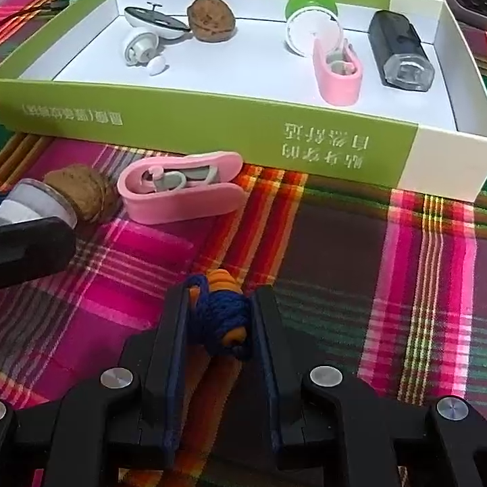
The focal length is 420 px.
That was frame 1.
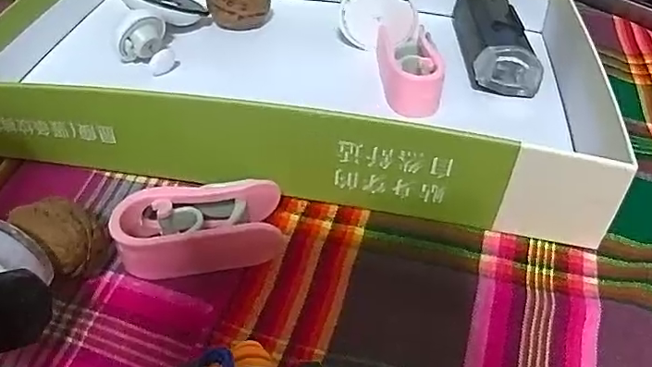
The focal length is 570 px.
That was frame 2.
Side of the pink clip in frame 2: left.
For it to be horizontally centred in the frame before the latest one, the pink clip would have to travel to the right.
